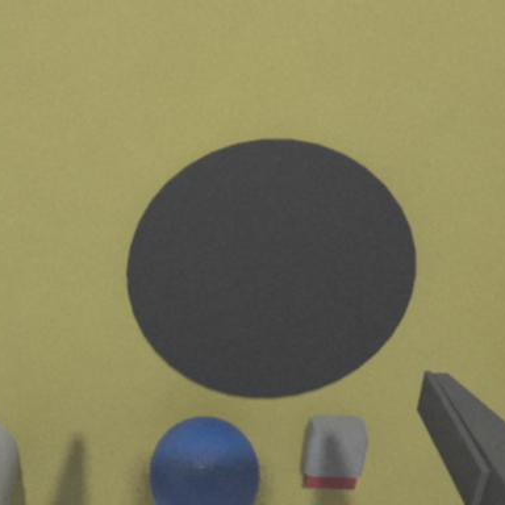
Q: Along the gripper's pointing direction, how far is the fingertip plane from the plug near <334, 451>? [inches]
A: 3.2 in.
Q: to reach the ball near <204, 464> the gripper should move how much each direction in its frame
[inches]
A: Right: 0.1 in; down: 3.2 in; forward: 2.4 in.
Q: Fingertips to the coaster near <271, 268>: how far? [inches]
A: 3.8 in.
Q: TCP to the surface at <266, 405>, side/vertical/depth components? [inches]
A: Right: 1.1 in; down: 3.3 in; forward: 3.7 in.
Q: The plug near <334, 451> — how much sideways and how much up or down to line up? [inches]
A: Right: 2.1 in; down: 3.8 in.
